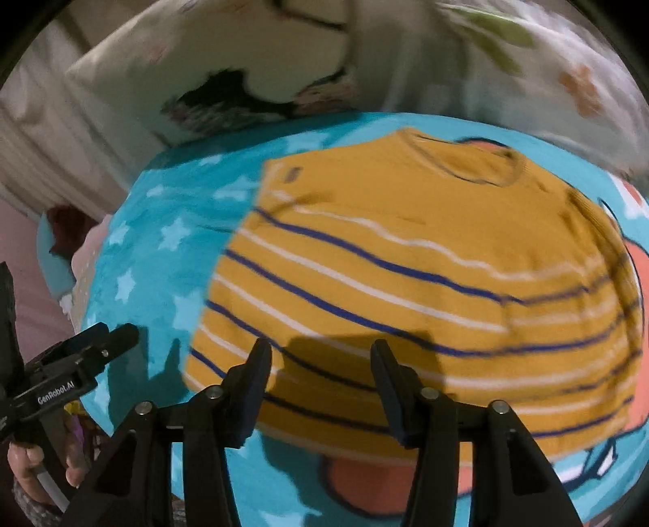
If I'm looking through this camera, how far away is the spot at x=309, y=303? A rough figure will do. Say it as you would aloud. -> one hundred sixty-one millimetres
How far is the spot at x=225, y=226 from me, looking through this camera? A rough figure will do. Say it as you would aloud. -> two hundred fifty-one millimetres
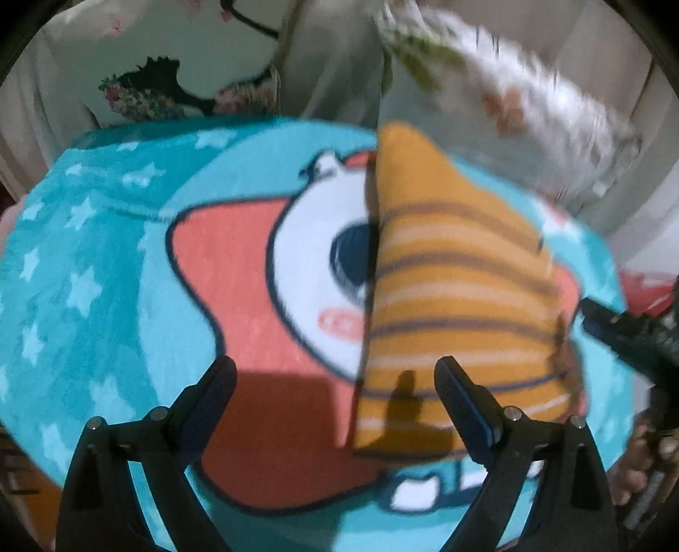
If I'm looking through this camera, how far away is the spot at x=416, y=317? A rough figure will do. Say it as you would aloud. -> one hundred fifty-one millimetres
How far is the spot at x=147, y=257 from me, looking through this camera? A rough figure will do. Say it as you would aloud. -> one hundred ninety-one millimetres
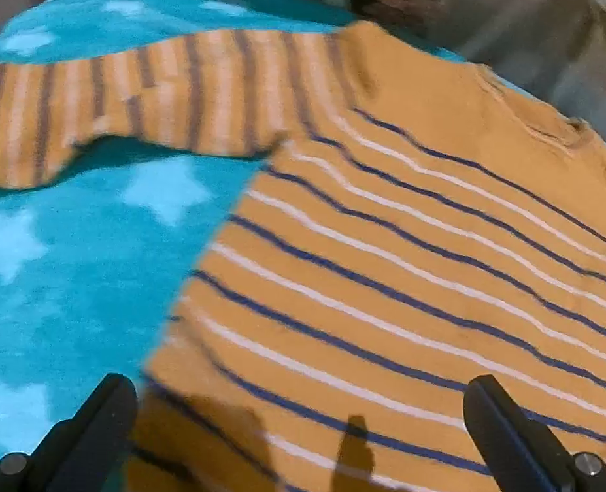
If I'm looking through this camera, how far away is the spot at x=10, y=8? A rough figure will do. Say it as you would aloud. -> four hundred sixty-one millimetres
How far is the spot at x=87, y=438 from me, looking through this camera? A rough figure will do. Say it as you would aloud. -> seventy-four millimetres
